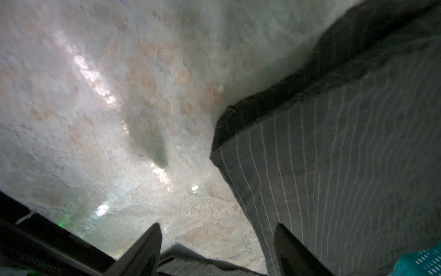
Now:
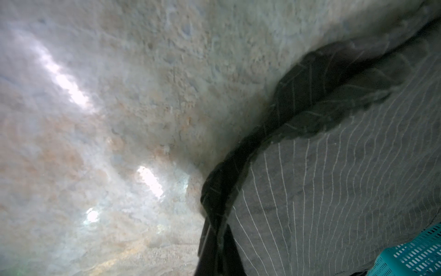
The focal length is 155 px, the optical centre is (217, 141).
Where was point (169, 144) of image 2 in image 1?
[224, 84]
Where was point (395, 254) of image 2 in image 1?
[416, 261]
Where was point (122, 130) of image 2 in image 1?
[190, 63]
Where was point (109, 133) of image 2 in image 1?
[181, 64]
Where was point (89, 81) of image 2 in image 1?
[176, 11]
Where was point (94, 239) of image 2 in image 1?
[147, 173]
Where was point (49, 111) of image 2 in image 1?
[142, 35]
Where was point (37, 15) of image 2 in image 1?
out of view
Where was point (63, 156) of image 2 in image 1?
[143, 80]
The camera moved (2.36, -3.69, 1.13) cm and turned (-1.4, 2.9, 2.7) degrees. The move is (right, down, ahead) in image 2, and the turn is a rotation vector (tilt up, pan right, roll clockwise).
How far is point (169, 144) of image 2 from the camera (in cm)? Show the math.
In image 1: (224, 84)
Lens distortion: small
Corrected for the turn = (224, 84) rotated by (1.4, -2.9, -2.7) degrees = (213, 80)
Parallax in y = 80 - 144 = -64 px
Pixels from centre = 80 - 141 = -61 px
Depth = (focal length · move down - pixels from centre · move ahead) / parallax = (155 · (-3.69) - (-61) · 1.13) / (-64) = (-571.95 - (-68.93)) / (-64) = -503.02 / (-64) = 7.9 cm
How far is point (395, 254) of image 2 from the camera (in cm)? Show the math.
In image 1: (416, 261)
Lens distortion: small, but non-square pixels can throw off triangulation
Depth ≈ 45.2 cm
